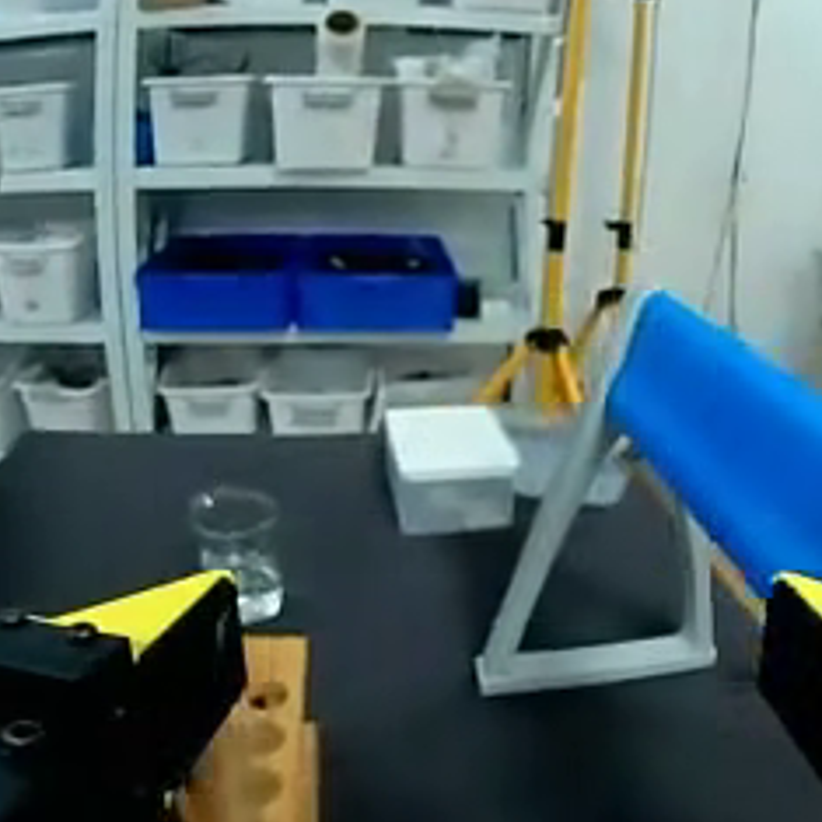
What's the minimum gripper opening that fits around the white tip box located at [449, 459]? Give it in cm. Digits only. 11.0
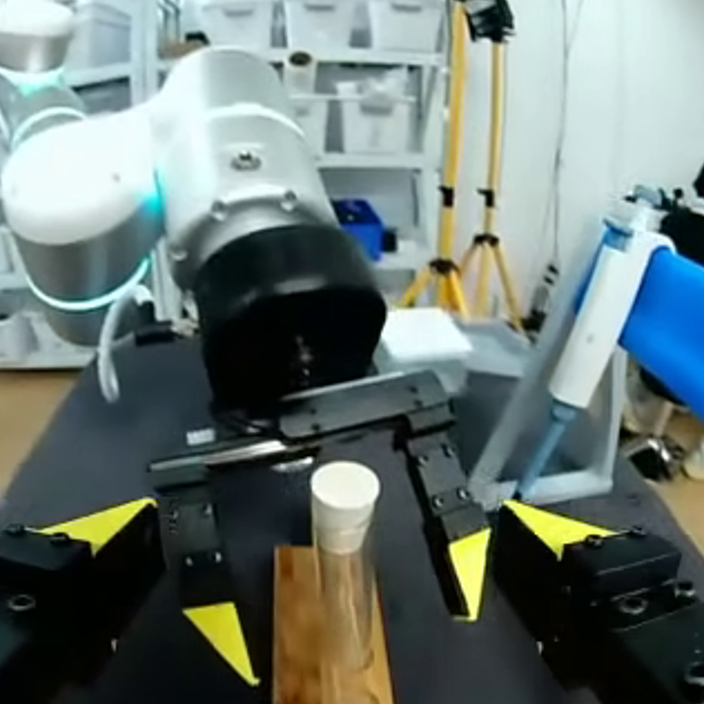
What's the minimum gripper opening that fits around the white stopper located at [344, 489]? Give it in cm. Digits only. 1.9
